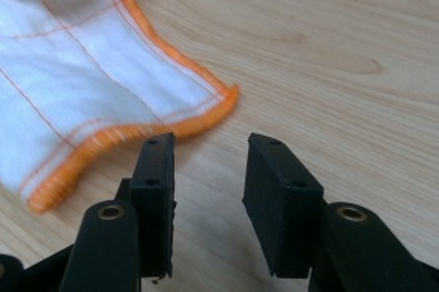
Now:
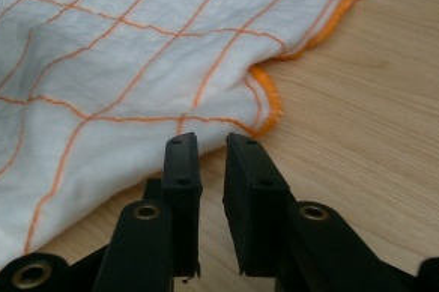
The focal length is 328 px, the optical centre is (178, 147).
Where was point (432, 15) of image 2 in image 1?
out of view
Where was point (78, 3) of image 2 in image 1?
out of view
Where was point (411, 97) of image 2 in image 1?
[325, 70]
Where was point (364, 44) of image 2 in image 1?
[282, 18]
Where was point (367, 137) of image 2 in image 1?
[279, 115]
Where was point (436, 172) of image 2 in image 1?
[345, 146]
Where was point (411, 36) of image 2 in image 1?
[329, 8]
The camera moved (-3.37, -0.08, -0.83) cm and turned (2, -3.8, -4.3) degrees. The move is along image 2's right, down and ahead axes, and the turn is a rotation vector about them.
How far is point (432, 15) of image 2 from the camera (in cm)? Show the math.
Match in image 1: out of view, so can't triangulate
Depth ≈ 20.6 cm
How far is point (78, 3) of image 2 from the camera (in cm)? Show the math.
Match in image 1: out of view, so can't triangulate
Depth ≈ 23.8 cm
